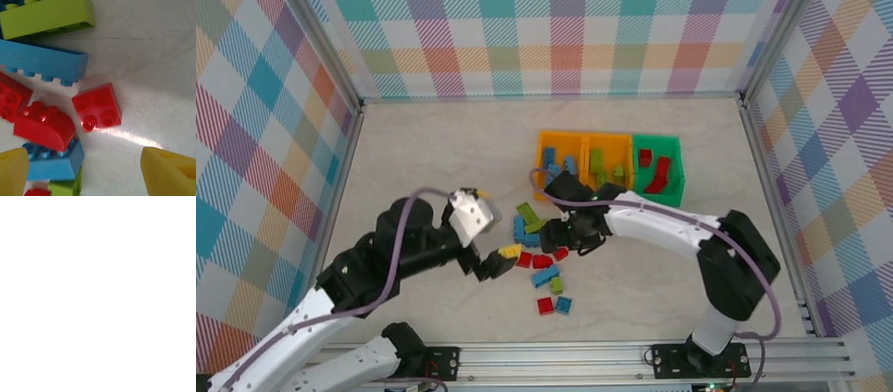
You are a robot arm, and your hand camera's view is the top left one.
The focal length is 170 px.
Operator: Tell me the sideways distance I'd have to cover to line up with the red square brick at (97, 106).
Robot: Right: 0.011 m
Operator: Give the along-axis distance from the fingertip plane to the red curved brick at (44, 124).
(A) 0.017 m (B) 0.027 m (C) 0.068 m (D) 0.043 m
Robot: (D)
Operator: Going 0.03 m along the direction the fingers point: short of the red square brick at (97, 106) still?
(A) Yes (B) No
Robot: (A)
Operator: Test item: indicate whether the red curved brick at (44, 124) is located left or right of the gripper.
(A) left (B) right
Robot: (A)
